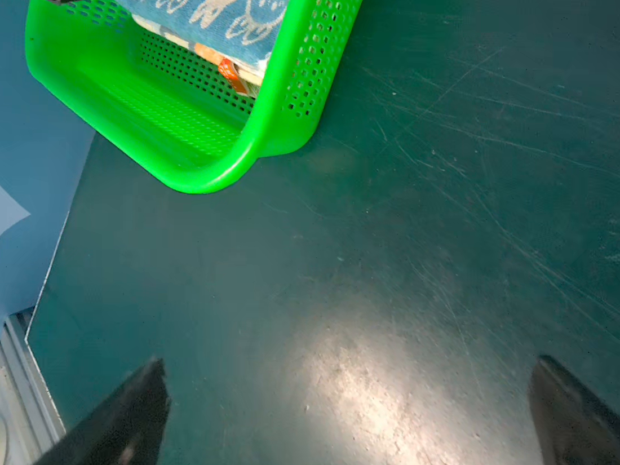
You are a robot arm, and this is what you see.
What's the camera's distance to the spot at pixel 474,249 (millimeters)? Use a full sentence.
The distance between the lens and the spot at pixel 474,249 is 229 millimeters.
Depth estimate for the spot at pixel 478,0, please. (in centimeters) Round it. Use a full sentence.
In camera coordinates, the spot at pixel 478,0 has a depth of 22 centimeters.
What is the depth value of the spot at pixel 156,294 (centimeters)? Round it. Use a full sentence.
The spot at pixel 156,294 sits 42 centimeters from the camera.
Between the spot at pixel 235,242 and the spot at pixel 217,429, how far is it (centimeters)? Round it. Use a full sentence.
The direct distance between the spot at pixel 217,429 and the spot at pixel 235,242 works out to 15 centimeters.
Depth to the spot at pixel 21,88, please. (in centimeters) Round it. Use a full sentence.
The camera is separated from the spot at pixel 21,88 by 47 centimeters.
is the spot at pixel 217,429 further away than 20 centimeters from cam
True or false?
true
